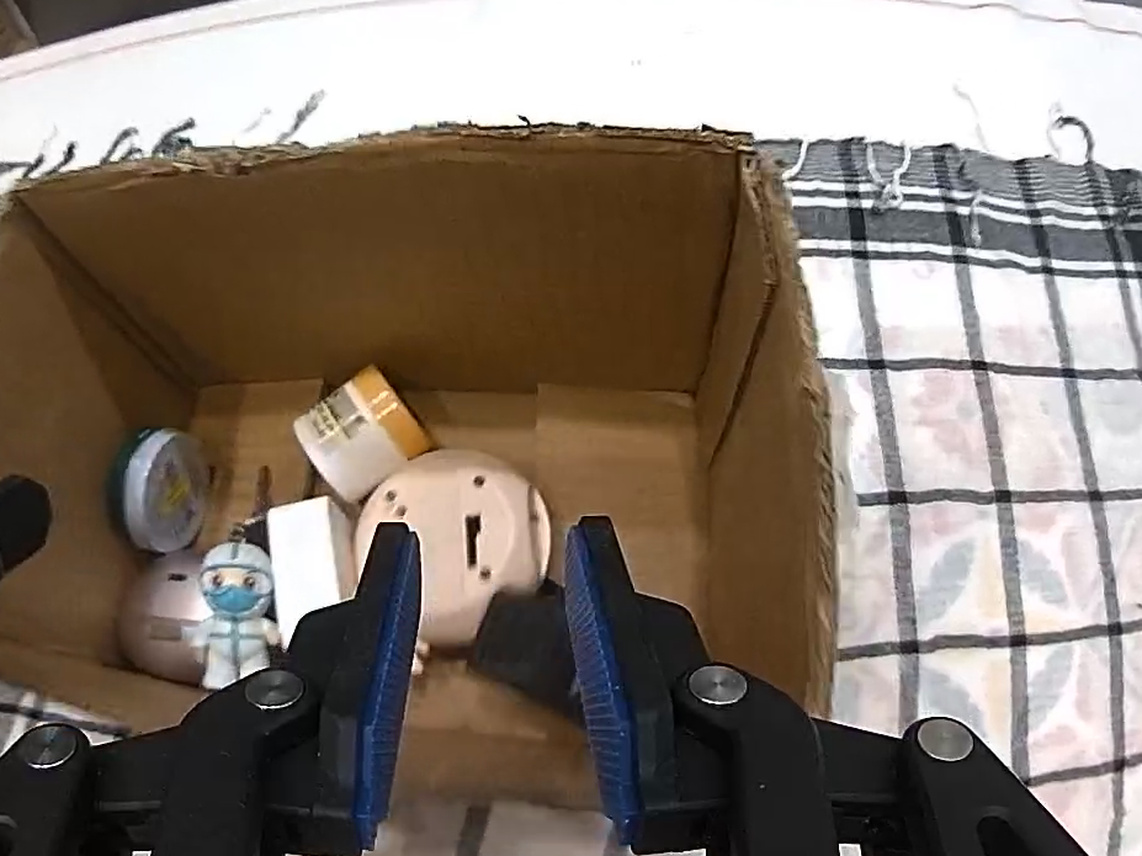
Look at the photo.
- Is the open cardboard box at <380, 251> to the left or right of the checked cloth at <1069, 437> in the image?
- Left
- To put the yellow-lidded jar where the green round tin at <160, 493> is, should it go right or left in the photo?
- Left
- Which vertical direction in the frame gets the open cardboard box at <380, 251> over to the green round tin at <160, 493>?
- Down
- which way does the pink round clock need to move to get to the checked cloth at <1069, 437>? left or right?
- Right
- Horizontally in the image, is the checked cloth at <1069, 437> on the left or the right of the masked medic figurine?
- Right
